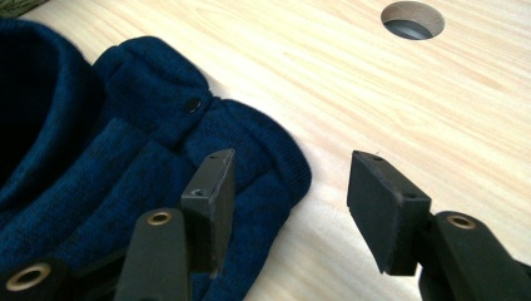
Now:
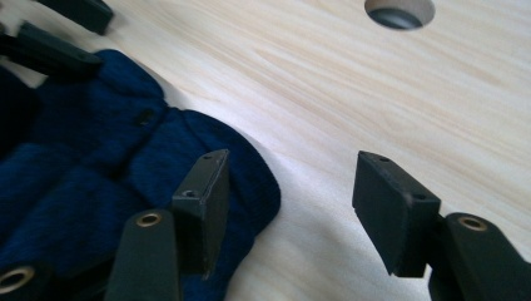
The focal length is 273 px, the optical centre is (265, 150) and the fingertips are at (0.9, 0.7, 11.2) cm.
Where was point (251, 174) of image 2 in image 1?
[289, 157]
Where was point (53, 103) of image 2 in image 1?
[113, 86]
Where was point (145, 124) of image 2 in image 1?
[194, 112]
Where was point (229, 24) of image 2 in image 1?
[259, 29]
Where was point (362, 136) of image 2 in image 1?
[378, 129]
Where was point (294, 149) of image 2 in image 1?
[319, 139]
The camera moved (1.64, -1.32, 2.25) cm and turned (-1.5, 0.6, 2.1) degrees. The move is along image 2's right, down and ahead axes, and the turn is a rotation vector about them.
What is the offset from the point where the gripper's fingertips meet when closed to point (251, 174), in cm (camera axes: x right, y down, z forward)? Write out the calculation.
Match in image 1: (289, 157)
Lens distortion: small
Corrected for the turn = (289, 157) rotated by (1.5, -0.6, -2.1) degrees = (286, 149)
Shift in x = 286 − 251 = 35 px
Pixels from centre = 286 − 265 = 21 px
Depth = (focal length × move right − pixels from centre × move ahead) ÷ shift = (273 × 1.64 − 21 × 2.25) ÷ 35 = (447.72 − 47.25) ÷ 35 = 400.47 ÷ 35 = 11.4 cm
Right of the camera = (x − centre x) × depth ÷ focal length = (251 − 265) × 11.4 ÷ 273 = -0.6 cm
Down from the camera = (y − centre y) × depth ÷ focal length = (174 − 150) × 11.4 ÷ 273 = 1.0 cm
From the fingertips = (right, down, depth) − fingertips = (-0.6, 1.0, 11.4) − (0.9, 0.7, 11.2) = (-1.5, 0.3, 0.2) cm
Is that point where the fingertips would close? yes
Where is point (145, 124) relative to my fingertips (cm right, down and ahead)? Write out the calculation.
Match in image 1: (194, 112)
Lens distortion: small
Corrected for the turn = (194, 112) rotated by (1.5, -0.6, -2.1) degrees = (189, 107)
Shift in x = 189 − 145 = 44 px
Pixels from centre = 189 − 265 = -76 px
Depth = (focal length × move right − pixels from centre × move ahead) ÷ shift = (273 × 1.64 − (-76) × 2.25) ÷ 44 = (447.72 − (-171)) ÷ 44 = 618.72 ÷ 44 = 14.1 cm
Right of the camera = (x − centre x) × depth ÷ focal length = (145 − 265) × 14.1 ÷ 273 = -6.2 cm
Down from the camera = (y − centre y) × depth ÷ focal length = (124 − 150) × 14.1 ÷ 273 = -1.3 cm
From the fingertips = (right, down, depth) − fingertips = (-6.2, -1.3, 14.1) − (0.9, 0.7, 11.2) = (-7.1, -2.0, 2.9) cm
Is that point where the fingertips would close? no
